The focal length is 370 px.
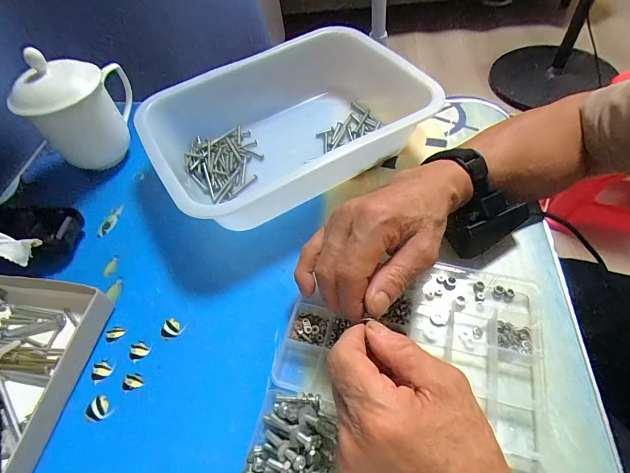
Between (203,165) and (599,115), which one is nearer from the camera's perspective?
(599,115)

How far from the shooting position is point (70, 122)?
15.55 inches

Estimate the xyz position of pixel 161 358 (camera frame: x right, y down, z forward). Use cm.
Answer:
(-12.9, 10.2, 31.1)

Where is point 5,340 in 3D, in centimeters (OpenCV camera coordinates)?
(-26.9, 9.1, 32.2)

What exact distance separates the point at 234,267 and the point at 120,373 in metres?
0.128

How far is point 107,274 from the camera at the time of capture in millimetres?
362

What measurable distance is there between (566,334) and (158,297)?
13.74 inches

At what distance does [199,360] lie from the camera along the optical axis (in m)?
0.307

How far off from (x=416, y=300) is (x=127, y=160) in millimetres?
379

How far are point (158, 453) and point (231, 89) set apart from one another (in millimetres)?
388

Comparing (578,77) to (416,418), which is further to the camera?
(578,77)

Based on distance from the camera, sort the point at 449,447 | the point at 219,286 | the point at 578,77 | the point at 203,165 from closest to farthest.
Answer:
the point at 449,447
the point at 219,286
the point at 203,165
the point at 578,77

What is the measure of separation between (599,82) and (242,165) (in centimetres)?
135.2

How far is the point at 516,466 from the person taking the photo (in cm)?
24.6

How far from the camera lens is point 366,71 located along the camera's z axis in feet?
1.498

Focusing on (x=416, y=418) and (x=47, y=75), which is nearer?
(x=416, y=418)

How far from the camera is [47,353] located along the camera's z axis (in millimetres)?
311

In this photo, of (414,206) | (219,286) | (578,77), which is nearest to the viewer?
(414,206)

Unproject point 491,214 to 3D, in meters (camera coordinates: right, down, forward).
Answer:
(0.152, -0.019, 0.318)

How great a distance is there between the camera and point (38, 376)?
0.988 feet

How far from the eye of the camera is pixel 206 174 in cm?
42.1

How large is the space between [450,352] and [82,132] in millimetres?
434

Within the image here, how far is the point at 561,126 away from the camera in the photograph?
1.117 feet
